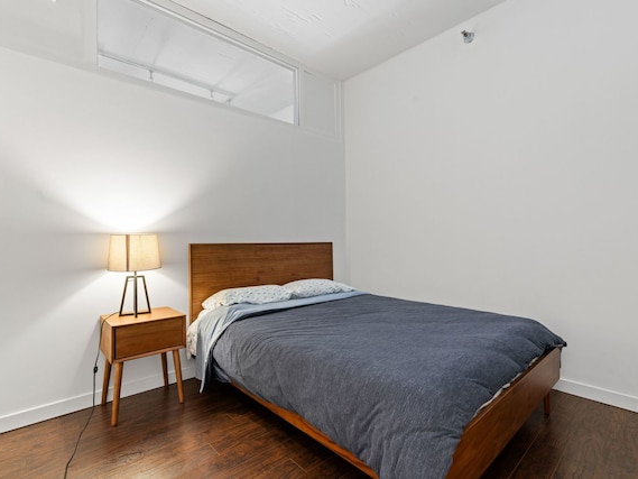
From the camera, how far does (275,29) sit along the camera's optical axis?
3118 millimetres

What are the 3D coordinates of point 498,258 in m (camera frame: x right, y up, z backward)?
(1.54, -0.16, -2.94)

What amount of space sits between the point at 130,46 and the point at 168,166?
3.14ft

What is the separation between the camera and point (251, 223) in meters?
3.30

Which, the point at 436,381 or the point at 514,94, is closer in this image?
the point at 436,381

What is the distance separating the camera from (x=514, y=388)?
1.60 m

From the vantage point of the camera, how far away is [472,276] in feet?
10.2

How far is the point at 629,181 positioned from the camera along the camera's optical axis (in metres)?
2.31

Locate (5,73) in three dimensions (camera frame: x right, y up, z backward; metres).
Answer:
(-1.89, 1.00, -2.05)

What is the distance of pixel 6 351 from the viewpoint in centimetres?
203

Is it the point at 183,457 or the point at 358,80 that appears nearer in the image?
the point at 183,457

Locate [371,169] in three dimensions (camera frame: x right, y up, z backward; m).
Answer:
(0.61, 0.81, -3.96)

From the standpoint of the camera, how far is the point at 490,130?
9.76ft

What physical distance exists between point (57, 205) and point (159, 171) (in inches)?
28.4

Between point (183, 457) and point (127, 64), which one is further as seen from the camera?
point (127, 64)

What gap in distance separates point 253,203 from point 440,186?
182 cm

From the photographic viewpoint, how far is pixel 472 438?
1298 mm

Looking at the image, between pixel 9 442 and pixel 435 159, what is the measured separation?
3755 millimetres

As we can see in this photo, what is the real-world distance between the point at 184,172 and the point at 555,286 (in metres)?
3.06

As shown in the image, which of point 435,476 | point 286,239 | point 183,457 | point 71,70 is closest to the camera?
point 435,476

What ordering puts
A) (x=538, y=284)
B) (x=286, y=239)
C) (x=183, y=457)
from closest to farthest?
(x=183, y=457), (x=538, y=284), (x=286, y=239)

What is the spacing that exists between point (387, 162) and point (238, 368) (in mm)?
2686

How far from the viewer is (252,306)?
8.38ft
